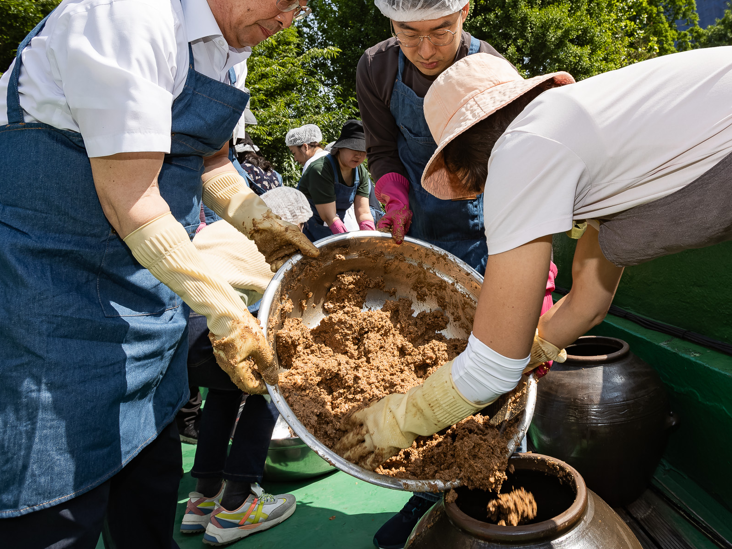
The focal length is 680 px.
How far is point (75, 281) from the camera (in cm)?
97.1
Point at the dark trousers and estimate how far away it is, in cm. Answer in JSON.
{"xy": [226, 417], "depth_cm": 155.2}
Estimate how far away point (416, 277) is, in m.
1.399
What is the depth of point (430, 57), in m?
1.498
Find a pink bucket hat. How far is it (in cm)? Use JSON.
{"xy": [470, 108], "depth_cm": 106.2}
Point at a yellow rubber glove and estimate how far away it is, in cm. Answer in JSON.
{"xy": [207, 300], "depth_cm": 103.2}
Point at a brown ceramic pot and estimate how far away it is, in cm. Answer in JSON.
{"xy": [603, 417], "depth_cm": 155.7}
